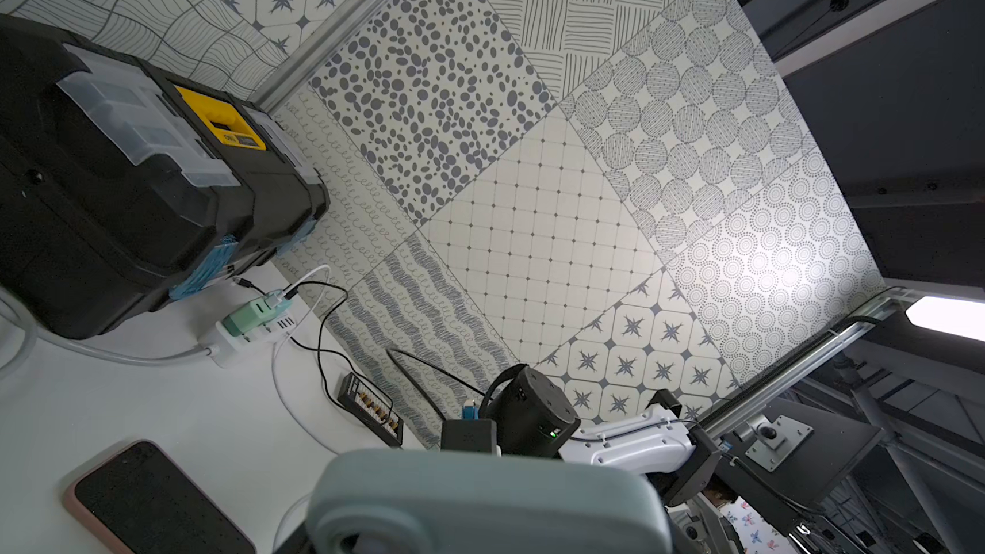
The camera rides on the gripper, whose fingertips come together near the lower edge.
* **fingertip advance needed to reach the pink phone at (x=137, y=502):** 14.1 centimeters
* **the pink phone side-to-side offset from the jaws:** left by 26.7 centimeters
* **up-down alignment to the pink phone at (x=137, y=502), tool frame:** down by 17.0 centimeters
